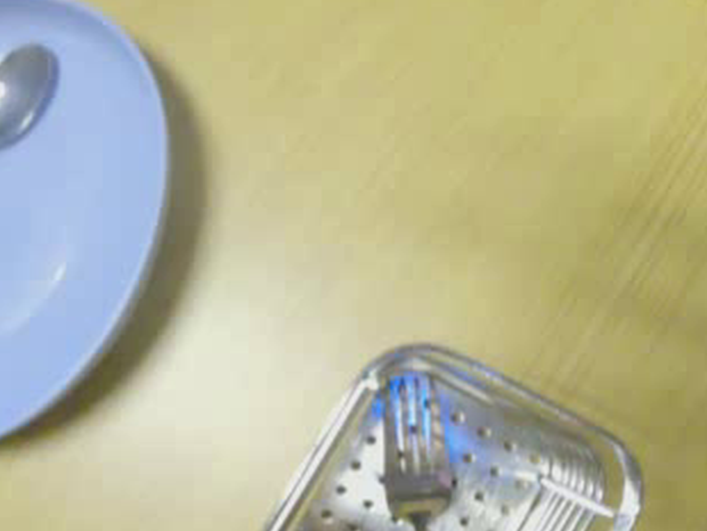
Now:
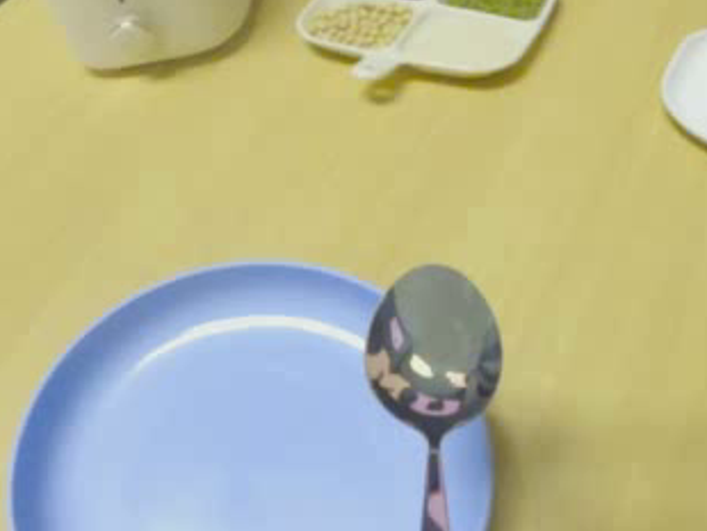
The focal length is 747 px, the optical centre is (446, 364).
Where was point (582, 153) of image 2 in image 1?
out of view
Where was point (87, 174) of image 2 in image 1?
out of view
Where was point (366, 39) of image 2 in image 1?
out of view
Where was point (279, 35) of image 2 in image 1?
out of view
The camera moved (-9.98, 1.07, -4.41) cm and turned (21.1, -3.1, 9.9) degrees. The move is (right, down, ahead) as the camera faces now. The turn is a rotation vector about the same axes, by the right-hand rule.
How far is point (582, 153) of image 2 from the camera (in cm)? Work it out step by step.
Match in image 1: out of view, so can't triangulate
Estimated depth ≈ 40.7 cm
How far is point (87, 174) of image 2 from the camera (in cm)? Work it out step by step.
Match in image 1: out of view, so can't triangulate
Estimated depth ≈ 40.9 cm
